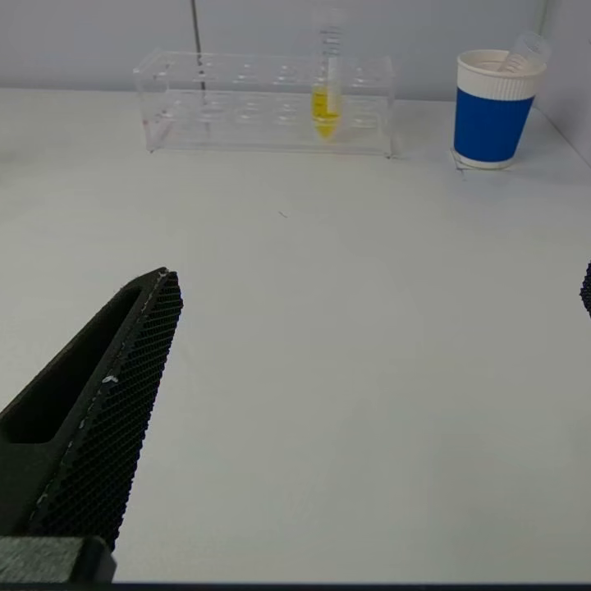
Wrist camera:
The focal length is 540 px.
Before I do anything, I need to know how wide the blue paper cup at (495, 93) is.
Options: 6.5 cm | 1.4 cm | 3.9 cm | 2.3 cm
6.5 cm
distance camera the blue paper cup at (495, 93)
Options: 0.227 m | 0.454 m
0.454 m
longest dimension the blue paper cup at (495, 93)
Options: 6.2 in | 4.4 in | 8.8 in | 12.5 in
4.4 in
